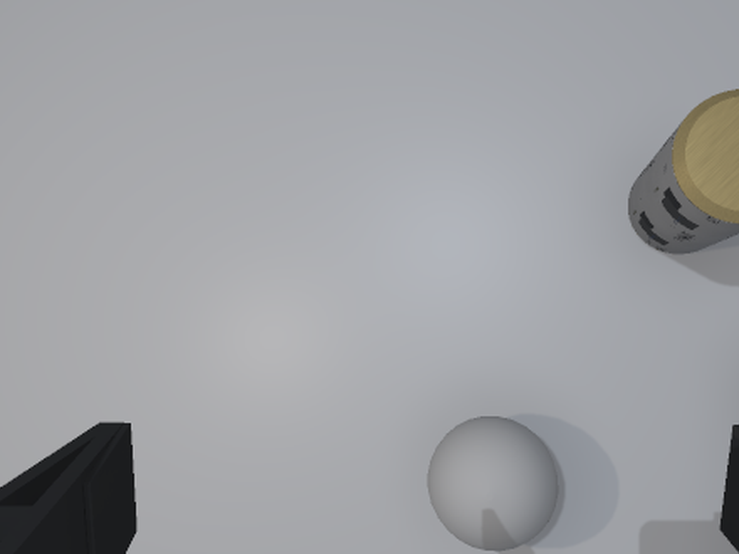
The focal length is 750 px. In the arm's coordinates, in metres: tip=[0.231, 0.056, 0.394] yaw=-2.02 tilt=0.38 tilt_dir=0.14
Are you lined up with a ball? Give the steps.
Ball: pixel (492, 484)
Spot straight below the gripper: (502, 358)
Error right in the picture ~ -0.004 m
Error up in the picture ~ -0.057 m
Picture right, in the arm's axes = (cos(yaw), sin(yaw)) = (cos(-2.02), sin(-2.02)) = (-0.434, -0.901)
Picture up, in the arm's axes = (-sin(yaw), cos(yaw)) = (0.901, -0.434)
Move = error right * picture right + error up * picture up = -0.004 * (-0.434, -0.901) + (-0.057) * (0.901, -0.434) = (-0.050, 0.028) m
New position = tip + move = (0.231, 0.056) + (-0.050, 0.028) = (0.181, 0.084) m
Length of the move = sqrt((-0.050)**2 + 0.028**2) = 0.057 m
Lined up (within 0.02 m)? 0.057 >= 0.02, so no
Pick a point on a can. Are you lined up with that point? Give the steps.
Can: pixel (724, 172)
Spot straight below the gripper: (502, 358)
Error right in the picture ~ 0.087 m
Error up in the picture ~ 0.077 m
Picture right, in the arm's axes = (cos(yaw), sin(yaw)) = (cos(-2.02), sin(-2.02)) = (-0.434, -0.901)
Picture up, in the arm's axes = (-sin(yaw), cos(yaw)) = (0.901, -0.434)
Move = error right * picture right + error up * picture up = 0.087 * (-0.434, -0.901) + 0.077 * (0.901, -0.434) = (0.032, -0.112) m
New position = tip + move = (0.231, 0.056) + (0.032, -0.112) = (0.263, -0.056) m
Length of the move = sqrt(0.032**2 + (-0.112)**2) = 0.116 m
Lined up (within 0.02 m)? 0.116 >= 0.02, so no
